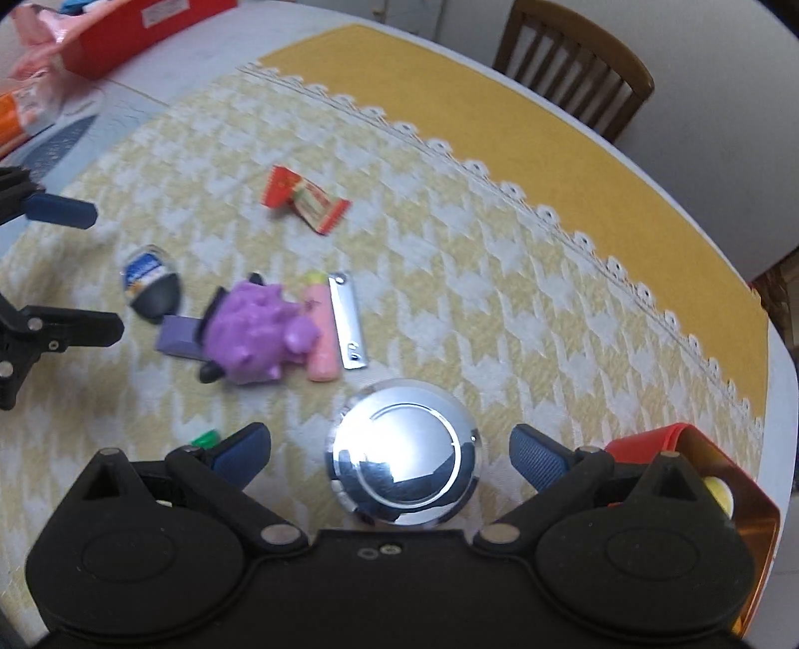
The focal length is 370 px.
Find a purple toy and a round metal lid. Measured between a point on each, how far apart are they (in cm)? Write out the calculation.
Purple toy: at (253, 332), depth ≈ 15.5 cm
Round metal lid: at (403, 447), depth ≈ 16.2 cm
Gap in the image plane ≈ 8.3 cm
Depth gap = 16.2 - 15.5 = 0.7 cm
Straight-line distance = sqrt(gap in the image plane^2 + depth gap^2) = sqrt(8.3^2 + 0.7^2) = 8.3 cm
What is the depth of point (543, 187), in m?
0.274
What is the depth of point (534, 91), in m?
0.807
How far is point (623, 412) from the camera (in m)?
0.211
